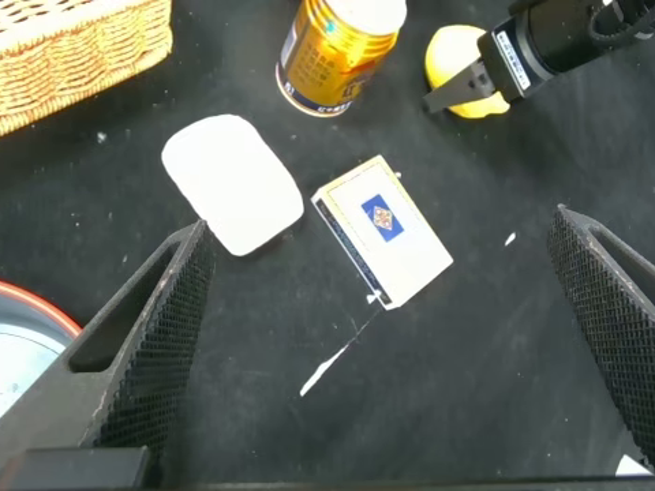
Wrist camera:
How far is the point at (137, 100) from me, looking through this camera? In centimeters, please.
28.5 centimeters
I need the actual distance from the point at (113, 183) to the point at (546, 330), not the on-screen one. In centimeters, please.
33.8 centimeters
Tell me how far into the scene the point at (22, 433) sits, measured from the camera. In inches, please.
2.5 inches
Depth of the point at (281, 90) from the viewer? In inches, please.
12.9 inches
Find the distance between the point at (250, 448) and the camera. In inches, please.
9.7 inches
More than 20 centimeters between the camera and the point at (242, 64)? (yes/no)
Yes
